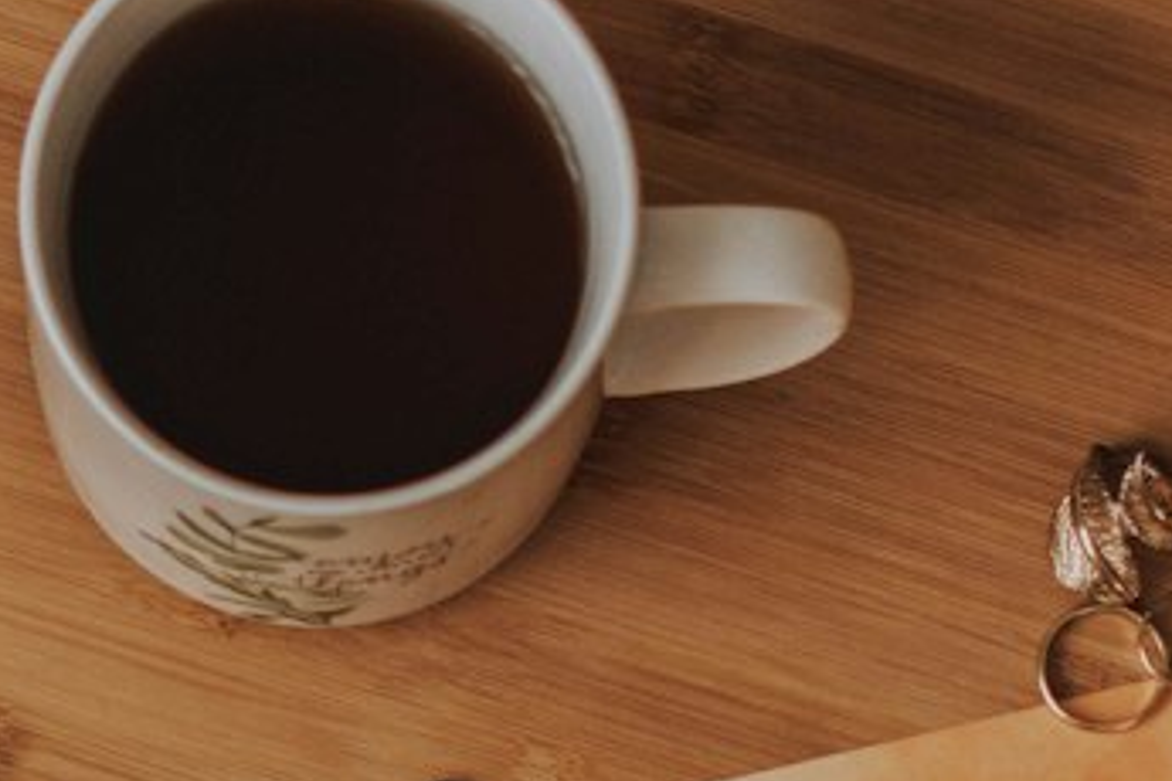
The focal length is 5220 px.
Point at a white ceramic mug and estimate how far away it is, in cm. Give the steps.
Location: (518, 470)
Edges: (32, 307), (840, 256)
Size in pixels = sqrt((840 - 32)^2 + (307 - 256)^2) = 810 px
True size: about 11.8 cm
Depth = focal length * true size / size in pixels = 5220 * 11.8 / 810 = 76.0 cm
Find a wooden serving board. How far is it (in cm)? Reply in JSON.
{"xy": [701, 548], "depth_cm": 82.7}
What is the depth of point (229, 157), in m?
0.775
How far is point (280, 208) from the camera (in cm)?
77.5
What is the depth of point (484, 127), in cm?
76.9
